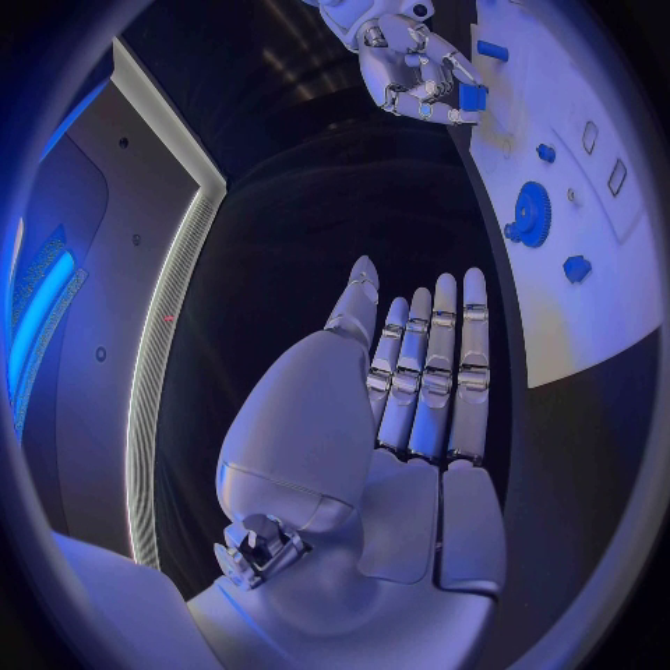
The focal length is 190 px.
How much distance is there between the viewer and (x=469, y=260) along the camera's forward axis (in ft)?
1.531

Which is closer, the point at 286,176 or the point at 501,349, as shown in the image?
the point at 501,349

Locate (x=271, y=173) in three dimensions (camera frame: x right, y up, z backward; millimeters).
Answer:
(-417, 820, -977)

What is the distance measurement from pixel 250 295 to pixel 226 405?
0.380 meters

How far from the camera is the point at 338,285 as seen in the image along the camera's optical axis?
0.598 meters

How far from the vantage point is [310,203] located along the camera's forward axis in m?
0.757

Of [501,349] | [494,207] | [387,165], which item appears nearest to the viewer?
[494,207]

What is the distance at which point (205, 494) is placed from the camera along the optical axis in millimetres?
619

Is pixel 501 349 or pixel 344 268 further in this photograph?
pixel 344 268

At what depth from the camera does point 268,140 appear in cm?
97.1

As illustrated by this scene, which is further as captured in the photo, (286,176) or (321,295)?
(286,176)

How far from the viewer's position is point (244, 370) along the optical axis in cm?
67.0

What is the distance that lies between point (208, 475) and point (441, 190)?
4.333 ft

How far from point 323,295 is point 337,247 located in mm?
151

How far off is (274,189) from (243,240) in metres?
0.293

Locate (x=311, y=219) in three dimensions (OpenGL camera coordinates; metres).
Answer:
(-0.108, 0.389, -0.723)

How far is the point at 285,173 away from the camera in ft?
2.989

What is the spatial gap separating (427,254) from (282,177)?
879 millimetres

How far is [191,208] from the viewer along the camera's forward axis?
0.987m

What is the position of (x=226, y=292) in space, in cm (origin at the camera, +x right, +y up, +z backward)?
(-54.6, 17.8, -83.0)

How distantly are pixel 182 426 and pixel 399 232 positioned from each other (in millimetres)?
1230

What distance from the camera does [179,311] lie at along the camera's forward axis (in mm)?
1009

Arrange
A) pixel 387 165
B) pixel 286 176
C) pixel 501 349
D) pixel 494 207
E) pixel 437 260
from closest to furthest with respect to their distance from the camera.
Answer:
pixel 494 207 < pixel 501 349 < pixel 437 260 < pixel 387 165 < pixel 286 176
